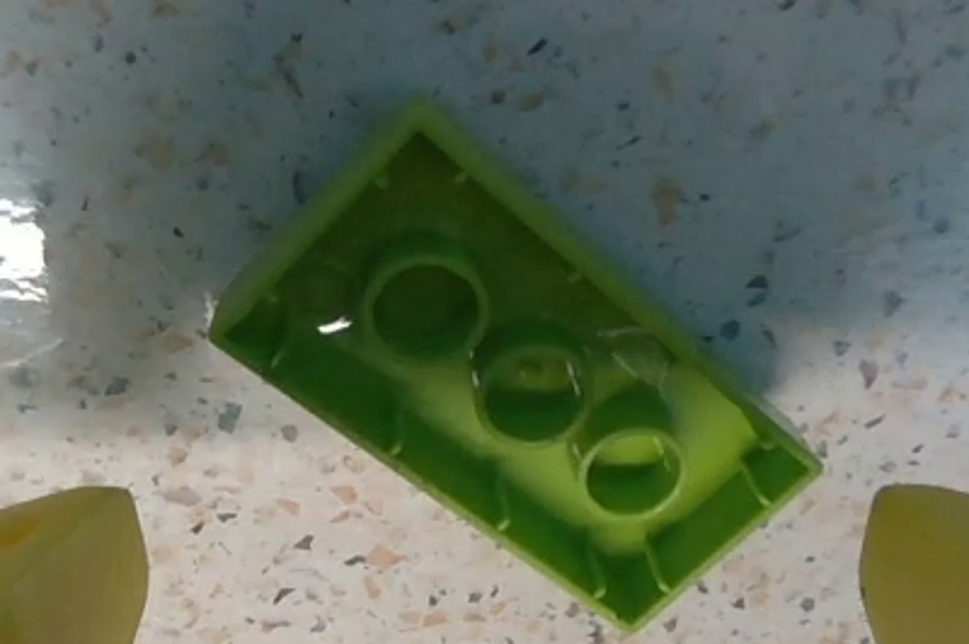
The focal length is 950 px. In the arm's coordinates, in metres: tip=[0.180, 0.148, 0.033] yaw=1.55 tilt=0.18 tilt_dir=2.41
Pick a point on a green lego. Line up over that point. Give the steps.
Green lego: pixel (519, 378)
Spot straight below the gripper: (488, 457)
Error right in the image ~ 0.004 m
Error up in the image ~ 0.009 m
Image right, in the arm's axes = (cos(yaw), sin(yaw)) = (cos(1.55), sin(1.55)) = (0.021, 1.000)
Image up, in the arm's axes = (-sin(yaw), cos(yaw)) = (-1.000, 0.021)
Move = error right * image right + error up * image up = 0.004 * (0.021, 1.000) + 0.009 * (-1.000, 0.021) = (-0.009, 0.004) m
New position = tip + move = (0.180, 0.148) + (-0.009, 0.004) = (0.171, 0.152) m
Distance to move = sqrt((-0.009)**2 + 0.004**2) = 0.010 m
Already lined up (within 0.02 m)? 0.010 < 0.02, so yes
